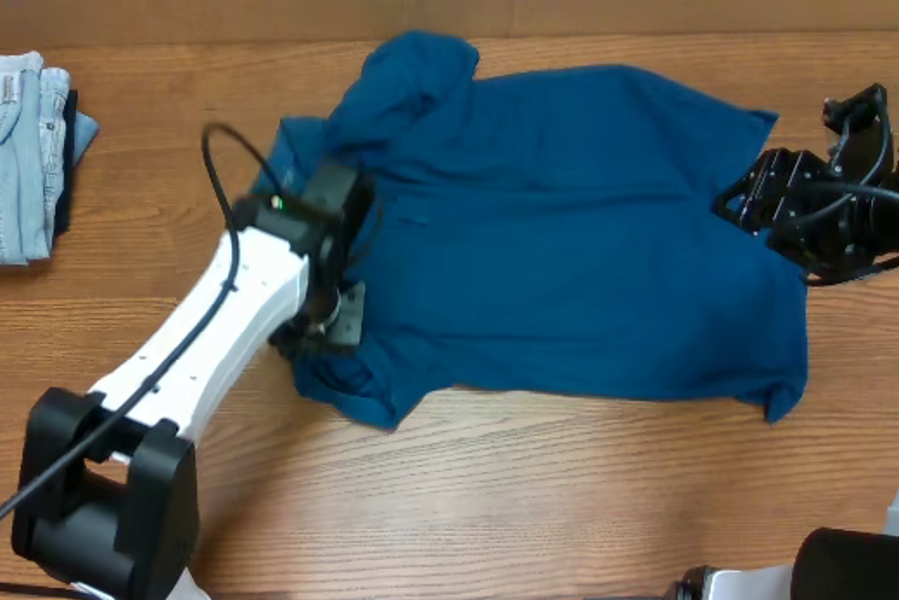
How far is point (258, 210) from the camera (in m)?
0.58
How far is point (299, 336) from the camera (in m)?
0.75
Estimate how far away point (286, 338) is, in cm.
74.5
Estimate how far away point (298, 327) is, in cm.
72.2
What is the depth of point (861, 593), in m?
0.42
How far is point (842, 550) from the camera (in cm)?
44.7
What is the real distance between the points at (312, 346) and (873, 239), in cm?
46.8
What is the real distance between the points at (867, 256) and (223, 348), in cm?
49.5
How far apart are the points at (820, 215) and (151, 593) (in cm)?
52.6
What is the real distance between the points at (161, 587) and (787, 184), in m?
0.52
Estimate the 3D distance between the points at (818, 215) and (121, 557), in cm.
53.0
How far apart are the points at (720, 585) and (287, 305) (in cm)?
42.9
